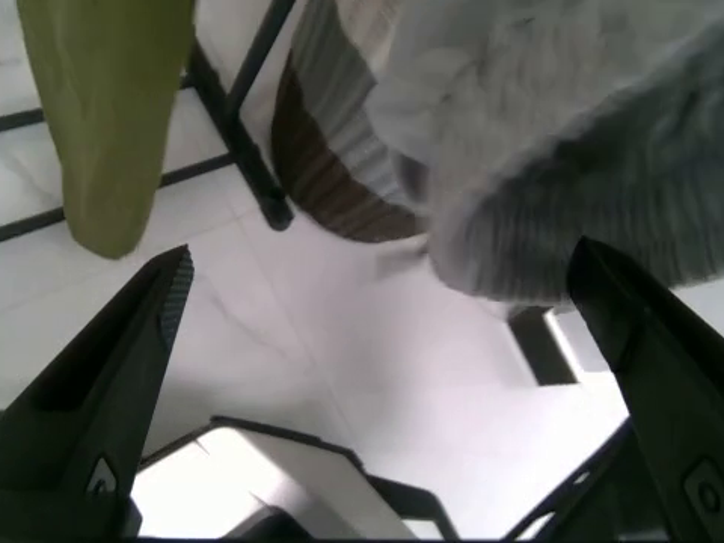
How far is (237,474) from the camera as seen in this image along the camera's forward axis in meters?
0.44

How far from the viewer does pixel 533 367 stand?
3.249 feet

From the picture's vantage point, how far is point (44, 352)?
593 mm

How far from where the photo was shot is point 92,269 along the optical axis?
647mm

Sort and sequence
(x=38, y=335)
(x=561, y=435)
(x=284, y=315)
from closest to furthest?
(x=38, y=335), (x=284, y=315), (x=561, y=435)

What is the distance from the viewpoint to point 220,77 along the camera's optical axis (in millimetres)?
818

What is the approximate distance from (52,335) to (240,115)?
452 millimetres

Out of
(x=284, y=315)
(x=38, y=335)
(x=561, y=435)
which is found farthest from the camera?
(x=561, y=435)

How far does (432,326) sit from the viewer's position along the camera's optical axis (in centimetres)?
91.9

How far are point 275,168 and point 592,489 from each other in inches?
25.45

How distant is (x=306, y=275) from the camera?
0.81 meters

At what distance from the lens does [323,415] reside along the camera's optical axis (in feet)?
2.51

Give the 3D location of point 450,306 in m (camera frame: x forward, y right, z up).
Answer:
(0.953, 0.167, -0.068)

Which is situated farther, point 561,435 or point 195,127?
point 561,435

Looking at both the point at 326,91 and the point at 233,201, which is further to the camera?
the point at 233,201

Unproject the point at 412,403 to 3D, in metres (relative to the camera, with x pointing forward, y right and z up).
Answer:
(0.848, 0.085, -0.227)

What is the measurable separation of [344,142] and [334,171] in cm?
6.4

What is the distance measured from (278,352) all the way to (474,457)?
0.41 m

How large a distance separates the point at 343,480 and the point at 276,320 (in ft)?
1.06

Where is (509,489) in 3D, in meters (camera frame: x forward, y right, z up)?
(0.890, 0.263, -0.393)

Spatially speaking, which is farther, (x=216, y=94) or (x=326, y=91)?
(x=216, y=94)

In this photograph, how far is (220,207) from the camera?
2.520 feet

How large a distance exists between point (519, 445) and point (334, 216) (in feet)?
1.81
